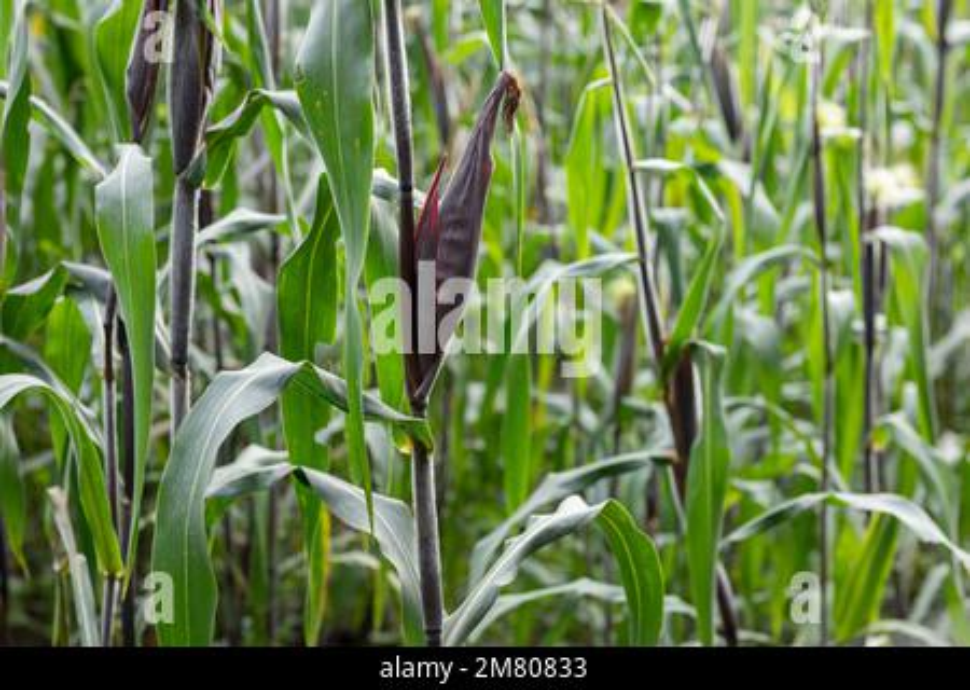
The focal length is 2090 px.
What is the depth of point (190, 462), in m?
1.447
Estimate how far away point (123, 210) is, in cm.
149.4
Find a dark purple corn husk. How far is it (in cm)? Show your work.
Position in the image: (455, 231)
Edges: (412, 404), (503, 72)
Span in the image = sqrt((503 - 412)^2 + (404 - 72)^2) = 344 px
Actual span ≈ 24.4 cm
Depth = focal length * actual span / span in the image = 2090 * 24.4 / 344 = 148.2 cm
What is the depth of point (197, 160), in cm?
156.4
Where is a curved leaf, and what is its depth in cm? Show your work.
Position in the image: (134, 292)
Edges: (121, 93), (130, 559)
Span in the image = sqrt((130 - 121)^2 + (559 - 93)^2) = 466 px
Actual span ≈ 33.1 cm
Depth = focal length * actual span / span in the image = 2090 * 33.1 / 466 = 148.5 cm
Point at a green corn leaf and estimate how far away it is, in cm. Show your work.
Position in the image: (298, 404)
Edges: (307, 641), (324, 175)
Span in the image = sqrt((324 - 307)^2 + (641 - 175)^2) = 466 px
Actual span ≈ 34.9 cm
Depth = focal length * actual span / span in the image = 2090 * 34.9 / 466 = 156.5 cm
